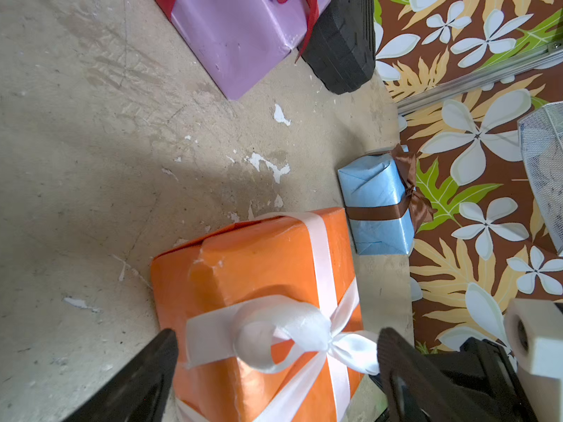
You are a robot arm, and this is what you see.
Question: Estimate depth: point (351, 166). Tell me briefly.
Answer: It's about 36.0 cm away.

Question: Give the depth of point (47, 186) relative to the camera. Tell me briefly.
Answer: 12.2 cm or so.

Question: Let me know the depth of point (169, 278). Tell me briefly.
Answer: I'd estimate 13.0 cm.

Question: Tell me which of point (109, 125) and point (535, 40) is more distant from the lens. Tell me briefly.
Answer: I think point (535, 40).

